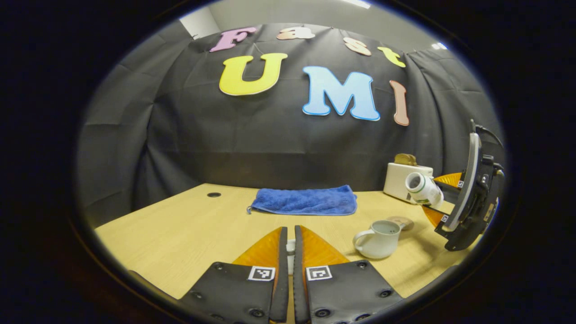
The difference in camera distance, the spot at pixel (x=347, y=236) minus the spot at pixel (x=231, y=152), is -331 millimetres.
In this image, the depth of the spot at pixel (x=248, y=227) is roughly 306 millimetres.
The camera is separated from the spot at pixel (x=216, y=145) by 587 millimetres.
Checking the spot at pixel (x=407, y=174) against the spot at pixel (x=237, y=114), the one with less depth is the spot at pixel (x=407, y=174).
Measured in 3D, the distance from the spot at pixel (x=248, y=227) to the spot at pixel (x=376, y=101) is 825 millimetres.
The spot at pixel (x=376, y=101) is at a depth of 571 millimetres.
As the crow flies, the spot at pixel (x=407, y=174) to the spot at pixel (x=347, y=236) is 418 millimetres.
